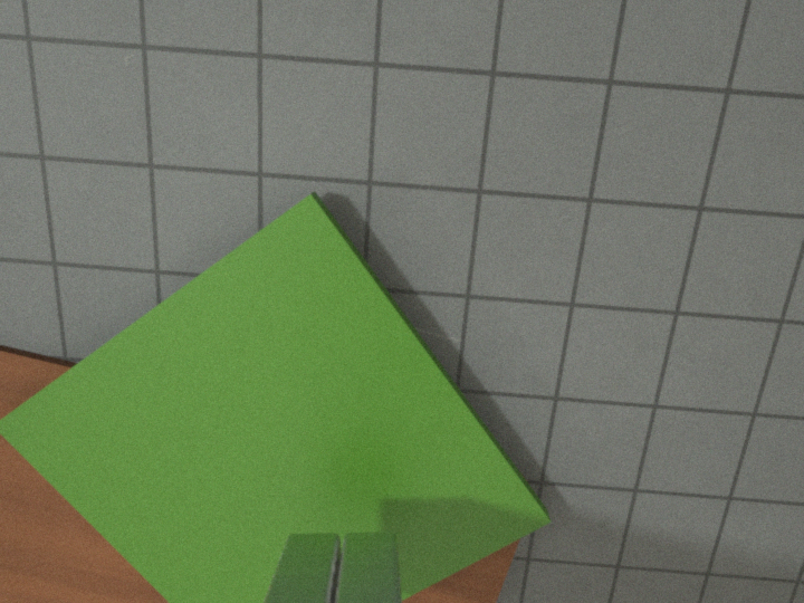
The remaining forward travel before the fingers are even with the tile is 18 millimeters.
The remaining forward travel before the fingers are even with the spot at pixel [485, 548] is 16 millimeters.
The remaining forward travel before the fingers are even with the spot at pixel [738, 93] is 24 millimeters.
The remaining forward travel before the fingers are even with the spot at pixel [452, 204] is 25 millimeters.
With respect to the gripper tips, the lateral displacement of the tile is 16 millimeters to the left.
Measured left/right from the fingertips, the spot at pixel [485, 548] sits 28 millimeters to the right.
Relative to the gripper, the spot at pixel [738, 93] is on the right.
